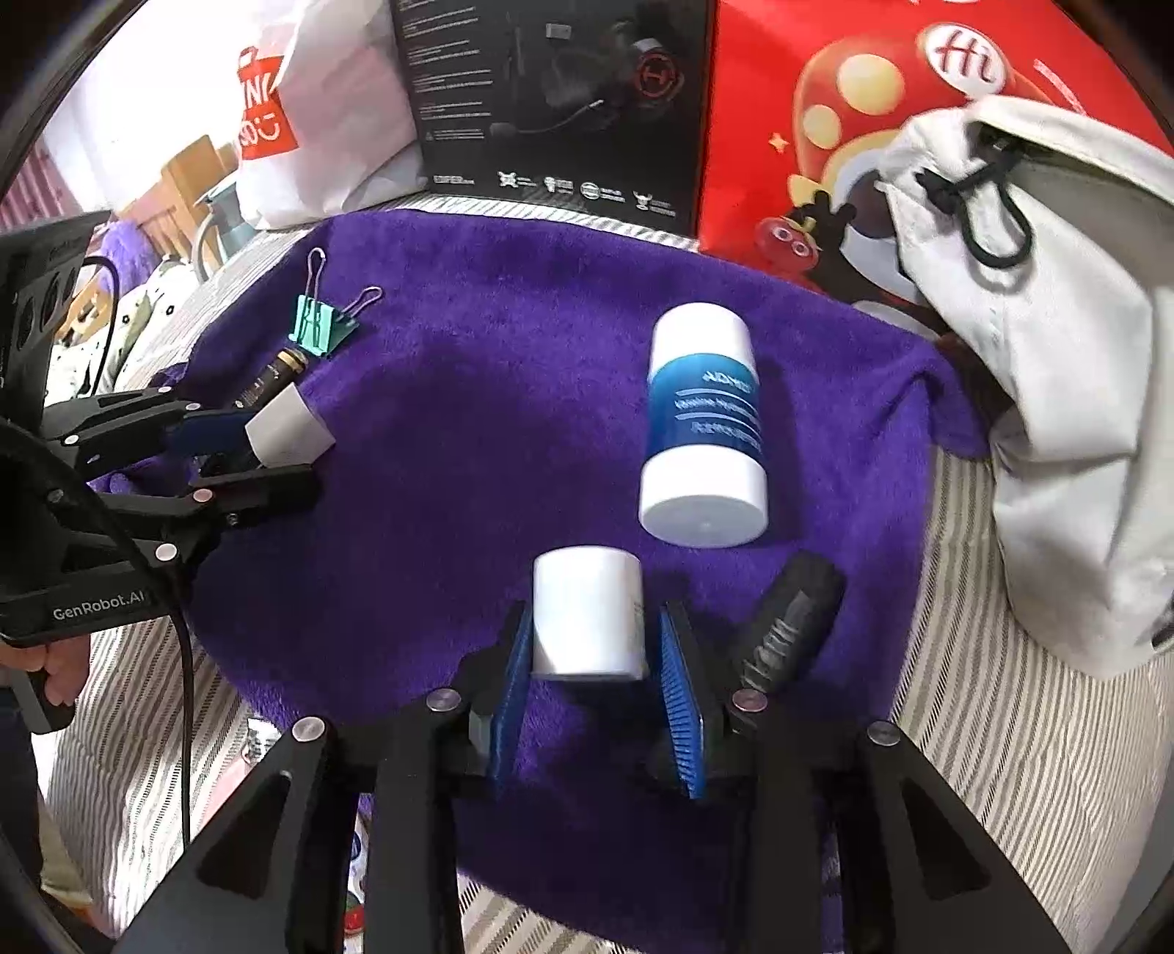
What's the actual width across the white cylinder at [588, 594]? Roughly is fine.
=> 0.03 m.
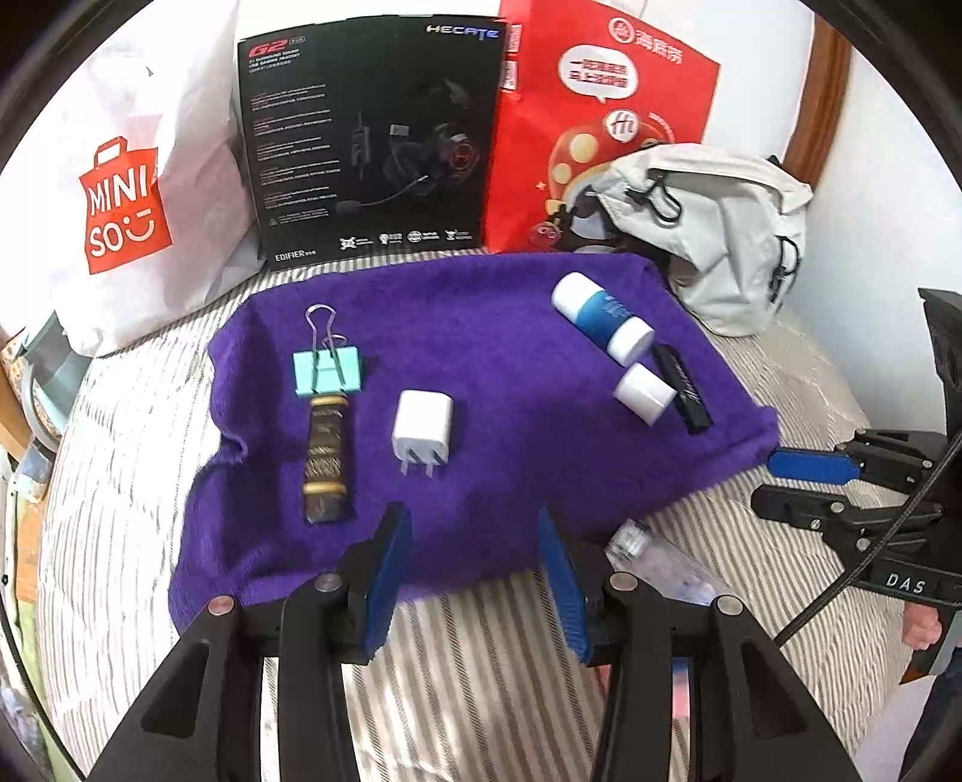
What's the actual width across the white charger?
A: 0.06 m
B: 0.01 m
C: 0.03 m
=> C
